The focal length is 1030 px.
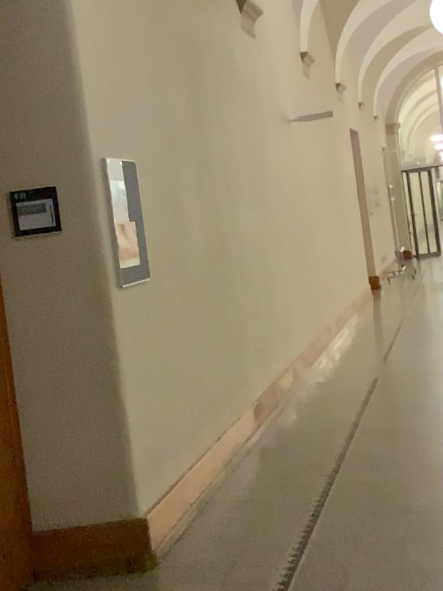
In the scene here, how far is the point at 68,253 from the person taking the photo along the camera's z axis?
448 cm

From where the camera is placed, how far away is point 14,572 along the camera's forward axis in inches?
173

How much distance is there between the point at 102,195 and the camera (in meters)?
4.54

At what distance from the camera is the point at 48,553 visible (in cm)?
455

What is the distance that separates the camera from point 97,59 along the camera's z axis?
15.3ft

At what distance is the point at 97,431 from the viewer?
4.54 m
